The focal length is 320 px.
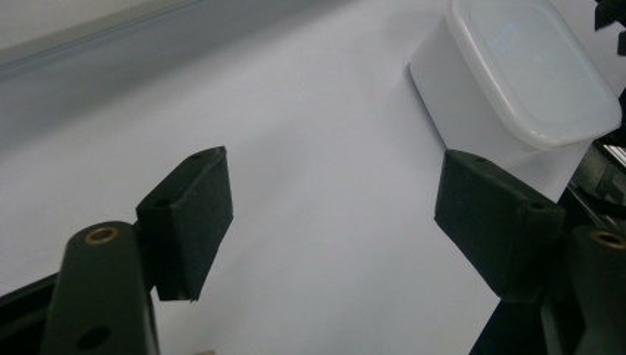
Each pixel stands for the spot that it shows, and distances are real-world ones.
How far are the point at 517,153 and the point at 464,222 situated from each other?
14.0cm

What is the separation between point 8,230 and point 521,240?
0.204m

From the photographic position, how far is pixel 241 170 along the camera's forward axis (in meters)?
0.194

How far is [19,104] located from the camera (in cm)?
16.9

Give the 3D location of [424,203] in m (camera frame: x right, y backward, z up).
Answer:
(0.079, -0.227, -0.018)

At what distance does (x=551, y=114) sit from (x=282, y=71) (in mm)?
178

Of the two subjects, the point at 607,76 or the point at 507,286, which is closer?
the point at 507,286

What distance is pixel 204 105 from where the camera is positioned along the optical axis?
0.202m

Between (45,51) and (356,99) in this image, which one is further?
(356,99)

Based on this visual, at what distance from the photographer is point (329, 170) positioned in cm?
21.3

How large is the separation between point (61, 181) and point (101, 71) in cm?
7.1

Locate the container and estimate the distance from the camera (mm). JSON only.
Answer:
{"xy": [516, 82], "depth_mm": 200}

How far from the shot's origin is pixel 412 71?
10.09 inches

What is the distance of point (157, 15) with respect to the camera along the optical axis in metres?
0.214

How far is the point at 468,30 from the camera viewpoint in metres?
0.204

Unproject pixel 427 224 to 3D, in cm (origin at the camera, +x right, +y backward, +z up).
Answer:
(7.9, -22.1, -3.2)

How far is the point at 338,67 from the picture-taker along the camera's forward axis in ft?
0.821

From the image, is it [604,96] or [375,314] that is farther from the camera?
[604,96]
